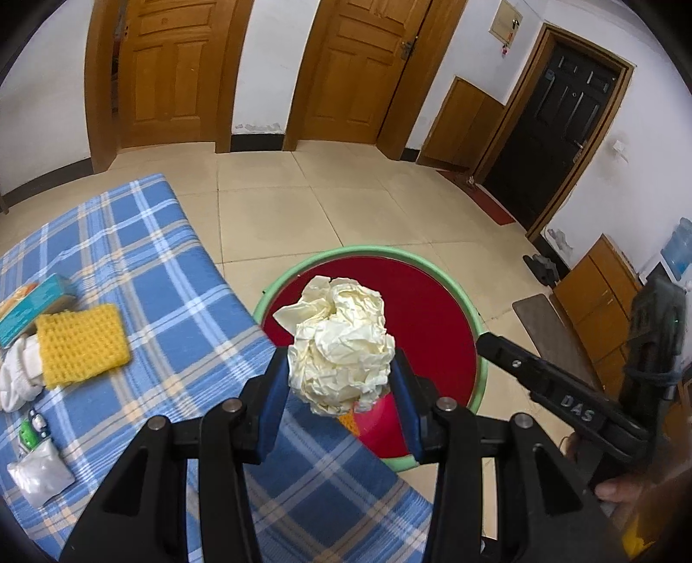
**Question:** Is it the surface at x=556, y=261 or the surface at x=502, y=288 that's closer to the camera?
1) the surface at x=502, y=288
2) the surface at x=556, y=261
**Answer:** 1)

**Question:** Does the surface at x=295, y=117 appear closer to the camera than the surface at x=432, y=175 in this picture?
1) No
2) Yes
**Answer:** 2)

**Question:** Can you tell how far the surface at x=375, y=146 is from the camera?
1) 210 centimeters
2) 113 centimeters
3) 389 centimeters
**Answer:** 1)

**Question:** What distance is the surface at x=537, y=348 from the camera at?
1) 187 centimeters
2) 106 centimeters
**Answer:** 2)

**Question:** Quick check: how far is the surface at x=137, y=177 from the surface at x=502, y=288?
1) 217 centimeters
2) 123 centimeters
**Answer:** 1)

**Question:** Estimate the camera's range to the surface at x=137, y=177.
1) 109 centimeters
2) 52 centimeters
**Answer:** 1)

